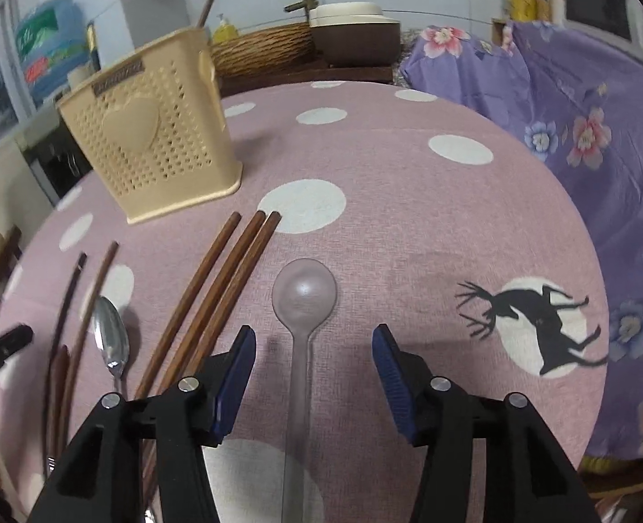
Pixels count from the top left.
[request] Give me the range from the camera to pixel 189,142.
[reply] Roughly 19.6 cm
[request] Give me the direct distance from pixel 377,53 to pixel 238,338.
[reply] Roughly 71.8 cm
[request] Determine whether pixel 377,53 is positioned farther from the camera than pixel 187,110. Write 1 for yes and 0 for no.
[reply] 1
